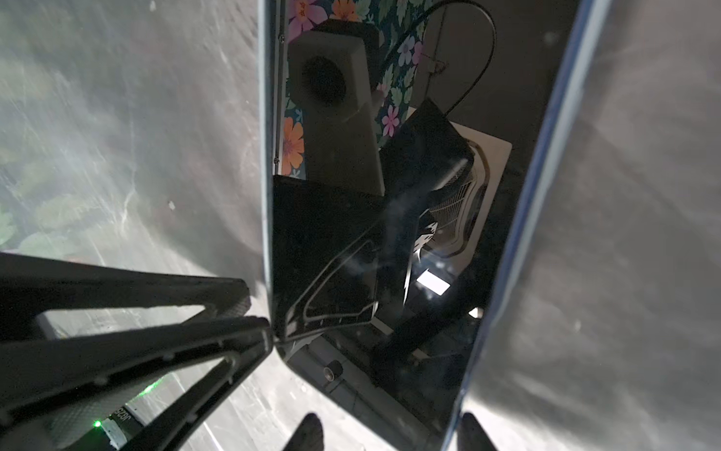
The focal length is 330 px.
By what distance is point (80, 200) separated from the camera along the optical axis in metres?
0.212

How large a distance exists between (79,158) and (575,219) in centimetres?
23.8

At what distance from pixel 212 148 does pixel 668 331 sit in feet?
0.477

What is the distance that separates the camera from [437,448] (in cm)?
10.1

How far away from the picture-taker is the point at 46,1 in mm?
160

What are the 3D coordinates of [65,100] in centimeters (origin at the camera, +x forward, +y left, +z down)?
(18.0, 14.8, -5.9)

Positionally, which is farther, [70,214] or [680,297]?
[70,214]

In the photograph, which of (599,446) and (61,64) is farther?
(61,64)

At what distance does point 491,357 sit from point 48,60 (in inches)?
9.28

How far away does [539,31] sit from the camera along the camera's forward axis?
6.4cm

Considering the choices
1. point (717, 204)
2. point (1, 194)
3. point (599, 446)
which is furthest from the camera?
point (1, 194)

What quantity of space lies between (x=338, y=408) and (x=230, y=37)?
0.135 metres

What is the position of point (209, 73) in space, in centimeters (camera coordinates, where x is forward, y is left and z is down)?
(11.8, 5.1, -4.8)

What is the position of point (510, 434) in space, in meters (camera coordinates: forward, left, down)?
(0.094, -0.046, 0.060)

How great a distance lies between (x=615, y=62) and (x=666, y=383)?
2.61 inches

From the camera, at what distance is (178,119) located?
0.135 meters

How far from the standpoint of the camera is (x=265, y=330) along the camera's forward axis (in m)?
0.111

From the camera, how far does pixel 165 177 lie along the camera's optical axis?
15.2cm

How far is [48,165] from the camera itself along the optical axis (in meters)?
0.220

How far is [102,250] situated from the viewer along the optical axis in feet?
0.717

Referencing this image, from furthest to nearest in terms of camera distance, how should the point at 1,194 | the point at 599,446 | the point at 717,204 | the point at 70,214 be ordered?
the point at 1,194, the point at 70,214, the point at 599,446, the point at 717,204
